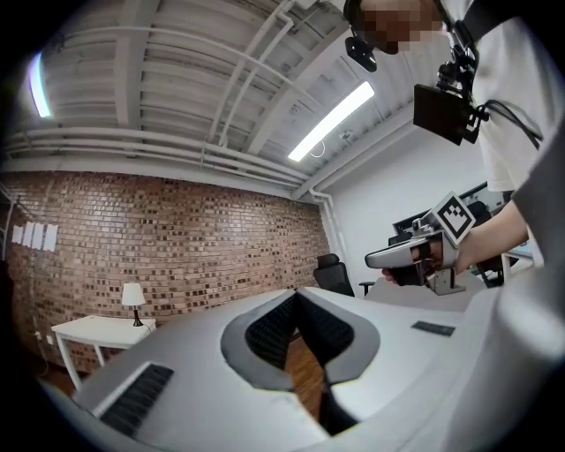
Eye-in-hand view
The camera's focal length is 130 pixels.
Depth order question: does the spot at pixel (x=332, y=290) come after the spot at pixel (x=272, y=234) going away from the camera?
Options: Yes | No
No
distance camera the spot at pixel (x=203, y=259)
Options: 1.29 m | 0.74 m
1.29 m
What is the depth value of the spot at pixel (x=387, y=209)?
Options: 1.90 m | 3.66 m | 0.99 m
1.90 m
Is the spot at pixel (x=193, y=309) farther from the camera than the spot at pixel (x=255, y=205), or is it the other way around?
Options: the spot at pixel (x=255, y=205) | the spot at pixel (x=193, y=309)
the spot at pixel (x=255, y=205)
